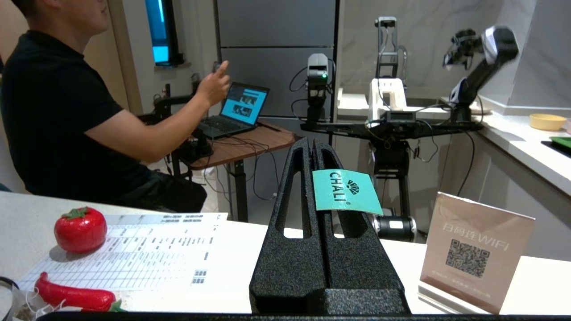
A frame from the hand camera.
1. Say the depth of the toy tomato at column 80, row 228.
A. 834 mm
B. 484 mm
B. 484 mm
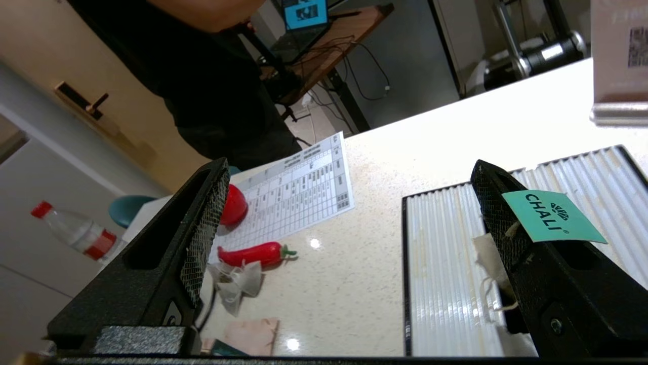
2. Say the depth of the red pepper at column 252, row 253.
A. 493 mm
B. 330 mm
A. 493 mm
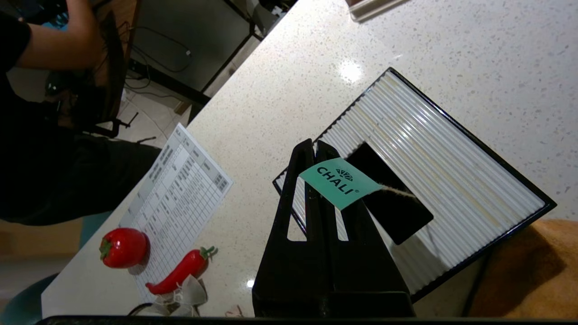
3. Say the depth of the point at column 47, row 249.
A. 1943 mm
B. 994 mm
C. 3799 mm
A. 1943 mm
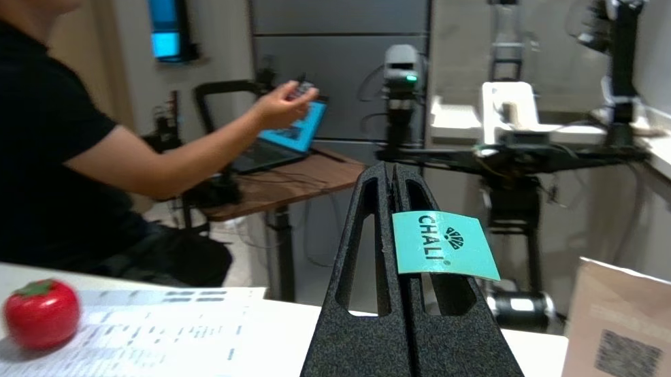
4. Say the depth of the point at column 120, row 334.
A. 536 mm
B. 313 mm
A. 536 mm
